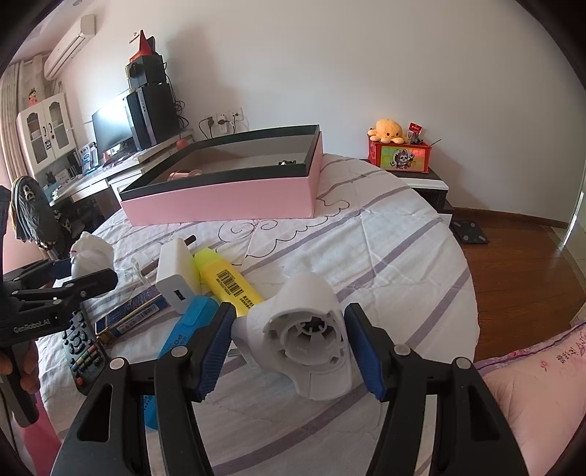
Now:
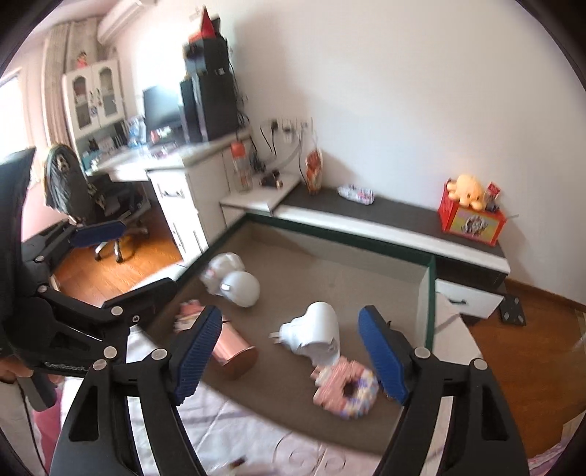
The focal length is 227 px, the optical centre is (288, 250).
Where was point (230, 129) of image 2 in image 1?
[173, 133]
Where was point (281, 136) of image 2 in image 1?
[218, 128]
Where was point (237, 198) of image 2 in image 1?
hidden
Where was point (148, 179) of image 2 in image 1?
[109, 186]
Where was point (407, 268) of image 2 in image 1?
[305, 140]
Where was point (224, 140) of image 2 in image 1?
[170, 141]
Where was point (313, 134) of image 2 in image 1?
[244, 120]
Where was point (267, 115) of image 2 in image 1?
[203, 115]
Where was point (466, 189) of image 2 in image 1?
[384, 129]
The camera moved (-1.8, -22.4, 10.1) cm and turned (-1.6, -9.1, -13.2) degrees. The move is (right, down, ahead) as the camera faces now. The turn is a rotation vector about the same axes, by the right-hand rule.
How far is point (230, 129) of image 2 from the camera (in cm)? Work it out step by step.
Same point in image 1: (173, 133)
Lens distortion: too large to triangulate
Depth ≈ 106.8 cm
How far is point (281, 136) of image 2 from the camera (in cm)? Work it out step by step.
Same point in image 1: (218, 128)
Lens distortion: too large to triangulate
Depth ≈ 113.8 cm
